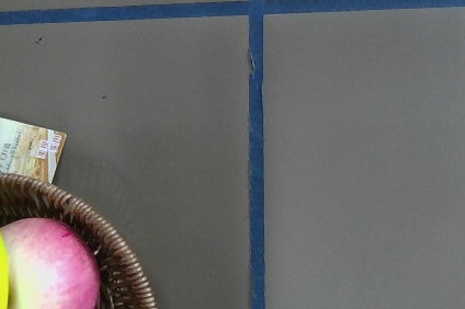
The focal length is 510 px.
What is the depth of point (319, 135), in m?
0.34
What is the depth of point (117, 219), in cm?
36.1
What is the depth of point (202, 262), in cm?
35.3
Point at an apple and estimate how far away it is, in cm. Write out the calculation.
Pixel: (54, 270)
Opposite edges: (10, 289), (99, 286)
Size in pixels = sqrt((99 - 10)^2 + (289 - 286)^2) = 89 px
Actual size: about 5.4 cm
Distance = focal length * actual size / size in pixels = 510 * 5.4 / 89 = 30.9 cm
